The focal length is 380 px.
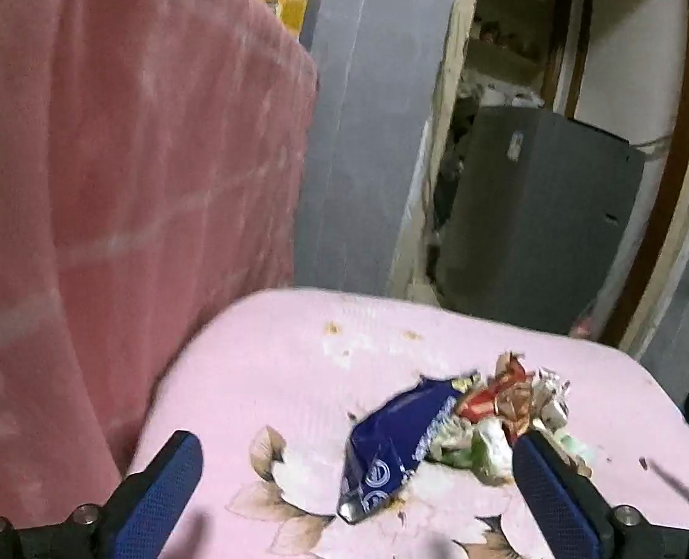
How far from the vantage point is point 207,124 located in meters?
0.19

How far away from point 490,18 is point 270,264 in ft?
6.42

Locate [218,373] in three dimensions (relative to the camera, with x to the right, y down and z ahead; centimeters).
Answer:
(-7.9, 5.7, 22.0)

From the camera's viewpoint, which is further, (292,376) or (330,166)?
(330,166)

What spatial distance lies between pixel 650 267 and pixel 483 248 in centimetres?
56.9

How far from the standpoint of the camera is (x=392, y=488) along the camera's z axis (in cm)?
13.9

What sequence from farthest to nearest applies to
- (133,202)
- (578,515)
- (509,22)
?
(509,22) > (133,202) > (578,515)

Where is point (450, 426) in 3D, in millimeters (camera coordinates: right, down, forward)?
(56, 76, 181)

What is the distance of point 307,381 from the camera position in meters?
0.22

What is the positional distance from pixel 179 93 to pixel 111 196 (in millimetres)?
58

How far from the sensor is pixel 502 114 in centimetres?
114.9

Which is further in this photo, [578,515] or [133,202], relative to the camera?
[133,202]

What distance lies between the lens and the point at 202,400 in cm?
19.6

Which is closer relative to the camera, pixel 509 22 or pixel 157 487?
pixel 157 487

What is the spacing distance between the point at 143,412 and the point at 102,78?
0.595 ft

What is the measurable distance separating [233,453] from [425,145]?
63.1cm

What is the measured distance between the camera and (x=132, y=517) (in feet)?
0.20

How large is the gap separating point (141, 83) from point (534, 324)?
4.423 feet

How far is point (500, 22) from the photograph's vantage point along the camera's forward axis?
1.55m

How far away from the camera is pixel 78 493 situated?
0.328ft

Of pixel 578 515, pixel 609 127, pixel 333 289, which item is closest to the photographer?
pixel 578 515

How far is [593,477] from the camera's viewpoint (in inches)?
6.90

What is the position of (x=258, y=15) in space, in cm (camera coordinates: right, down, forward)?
(-5.7, -17.8, 20.0)
